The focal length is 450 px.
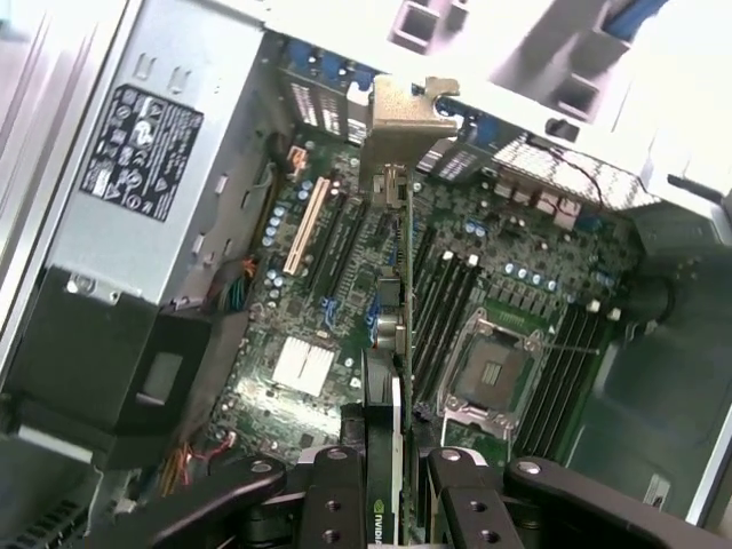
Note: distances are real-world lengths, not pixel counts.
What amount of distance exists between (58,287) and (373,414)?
0.206 meters

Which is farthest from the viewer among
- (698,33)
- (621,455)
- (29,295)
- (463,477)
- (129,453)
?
(698,33)

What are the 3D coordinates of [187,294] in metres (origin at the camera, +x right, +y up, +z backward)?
(-0.113, -0.009, -0.286)

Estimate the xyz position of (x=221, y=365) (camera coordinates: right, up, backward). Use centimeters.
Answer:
(-10.7, -6.4, -33.5)

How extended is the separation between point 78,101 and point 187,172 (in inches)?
9.92

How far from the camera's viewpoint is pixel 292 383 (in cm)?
39.0

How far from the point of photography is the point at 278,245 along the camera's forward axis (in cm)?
39.1

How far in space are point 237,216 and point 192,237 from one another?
0.246 feet

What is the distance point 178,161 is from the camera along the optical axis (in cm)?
24.6

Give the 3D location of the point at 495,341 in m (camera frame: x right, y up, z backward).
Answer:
(0.116, -0.055, -0.398)

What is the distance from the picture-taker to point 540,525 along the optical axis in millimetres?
95

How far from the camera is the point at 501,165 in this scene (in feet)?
1.177

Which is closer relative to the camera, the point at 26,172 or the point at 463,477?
the point at 463,477

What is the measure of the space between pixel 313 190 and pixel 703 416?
320mm

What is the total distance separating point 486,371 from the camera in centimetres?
39.8

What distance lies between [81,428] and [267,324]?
16.7 centimetres

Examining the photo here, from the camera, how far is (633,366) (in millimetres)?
363

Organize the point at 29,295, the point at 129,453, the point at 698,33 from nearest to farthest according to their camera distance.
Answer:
the point at 29,295
the point at 129,453
the point at 698,33

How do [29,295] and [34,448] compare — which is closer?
[29,295]

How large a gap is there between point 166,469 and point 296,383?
11.8 centimetres

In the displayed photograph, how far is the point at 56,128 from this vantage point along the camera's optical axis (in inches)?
16.00

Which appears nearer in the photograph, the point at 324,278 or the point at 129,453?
the point at 129,453

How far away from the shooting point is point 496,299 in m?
0.398
